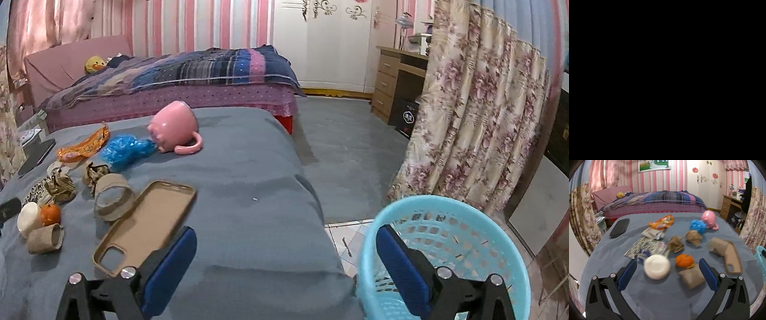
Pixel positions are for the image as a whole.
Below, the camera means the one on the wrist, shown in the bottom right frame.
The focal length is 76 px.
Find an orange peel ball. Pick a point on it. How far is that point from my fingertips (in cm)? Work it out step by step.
Where the fingertips would meet: pixel (667, 258), depth ≈ 13.1 cm
Orange peel ball: pixel (684, 260), depth ≈ 16.2 cm
Ahead = object depth − fingertip depth = 16.2 − 13.1 = 3.1 cm
Right of the fingertips ≈ 3.9 cm
Down from the fingertips ≈ 1.5 cm
Distance = √(ahead² + right² + down²) = √(3.1² + 3.9² + 1.5²) = 5.2 cm
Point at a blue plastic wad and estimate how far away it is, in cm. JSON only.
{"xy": [697, 225], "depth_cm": 26.0}
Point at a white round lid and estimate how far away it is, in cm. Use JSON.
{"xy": [657, 268], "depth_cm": 14.9}
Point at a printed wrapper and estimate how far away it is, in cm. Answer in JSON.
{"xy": [647, 249], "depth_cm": 21.1}
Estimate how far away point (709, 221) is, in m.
0.29
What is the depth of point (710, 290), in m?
0.12
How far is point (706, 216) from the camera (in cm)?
30.1
